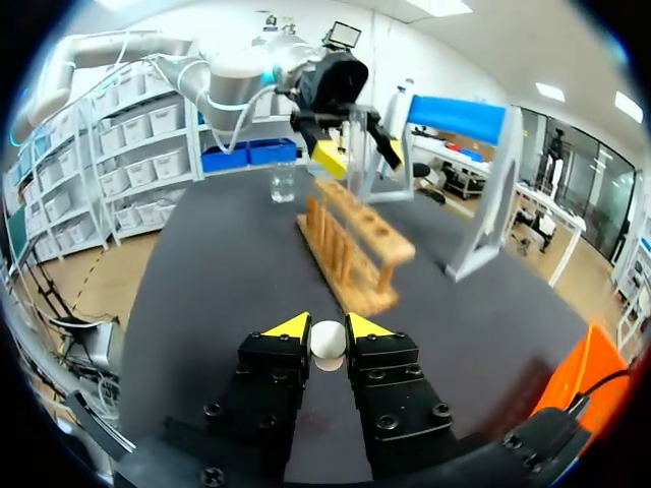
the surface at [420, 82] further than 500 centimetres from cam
No
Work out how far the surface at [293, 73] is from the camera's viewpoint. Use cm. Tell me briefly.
The surface at [293, 73] lies at roughly 25.5 centimetres from the camera.
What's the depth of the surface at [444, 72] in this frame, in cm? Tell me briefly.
The estimated depth of the surface at [444, 72] from the camera is 235.3 centimetres.
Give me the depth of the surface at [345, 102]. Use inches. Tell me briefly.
The surface at [345, 102] appears at a camera distance of 9.9 inches.
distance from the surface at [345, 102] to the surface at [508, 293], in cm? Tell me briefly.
Measured point to point, the surface at [345, 102] and the surface at [508, 293] are 38.7 centimetres apart.
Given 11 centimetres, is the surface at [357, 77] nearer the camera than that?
No
